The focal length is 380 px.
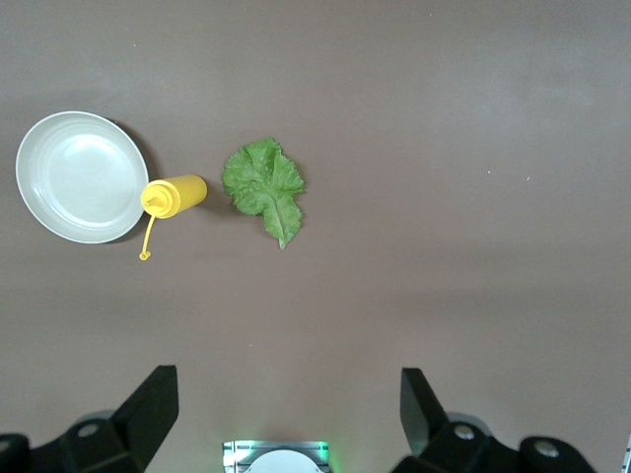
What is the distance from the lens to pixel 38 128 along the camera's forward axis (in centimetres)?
55.9

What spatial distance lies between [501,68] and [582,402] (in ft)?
2.00

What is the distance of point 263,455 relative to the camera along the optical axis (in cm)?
69.7

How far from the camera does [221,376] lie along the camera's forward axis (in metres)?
0.68

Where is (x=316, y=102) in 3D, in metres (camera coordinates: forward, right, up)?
(0.575, -0.001, 0.204)

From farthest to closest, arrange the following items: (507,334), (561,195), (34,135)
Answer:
(507,334)
(561,195)
(34,135)

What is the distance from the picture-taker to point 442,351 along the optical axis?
2.192 ft

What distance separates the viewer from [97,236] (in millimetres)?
600

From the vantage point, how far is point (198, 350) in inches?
26.12

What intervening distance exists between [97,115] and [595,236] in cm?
80.6

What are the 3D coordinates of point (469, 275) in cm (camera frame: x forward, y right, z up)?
(63.7, 25.4, -6.3)

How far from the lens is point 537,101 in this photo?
0.58m

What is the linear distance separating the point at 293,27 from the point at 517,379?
0.70 meters

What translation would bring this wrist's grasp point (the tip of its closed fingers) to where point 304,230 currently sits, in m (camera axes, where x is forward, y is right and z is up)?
(0.455, -0.011, 0.073)

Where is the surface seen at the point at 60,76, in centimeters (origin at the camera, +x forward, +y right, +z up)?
(56.3, -38.3, 24.1)

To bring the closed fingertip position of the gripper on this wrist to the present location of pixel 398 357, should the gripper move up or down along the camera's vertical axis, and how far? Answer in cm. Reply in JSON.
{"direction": "down", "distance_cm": 15.0}

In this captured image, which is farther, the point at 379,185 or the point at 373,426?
the point at 373,426

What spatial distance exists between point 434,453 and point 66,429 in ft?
2.72

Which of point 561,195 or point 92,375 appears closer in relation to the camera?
point 561,195

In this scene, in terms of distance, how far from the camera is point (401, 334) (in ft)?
2.17

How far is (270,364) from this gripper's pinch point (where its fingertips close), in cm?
53.7

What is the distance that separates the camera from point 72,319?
2.127 ft

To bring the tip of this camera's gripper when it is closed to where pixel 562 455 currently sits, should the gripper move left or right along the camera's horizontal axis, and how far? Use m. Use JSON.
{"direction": "right", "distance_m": 0.071}

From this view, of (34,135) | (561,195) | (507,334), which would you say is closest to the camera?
(34,135)

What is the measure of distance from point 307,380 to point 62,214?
1.610 ft

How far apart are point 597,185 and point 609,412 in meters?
0.43
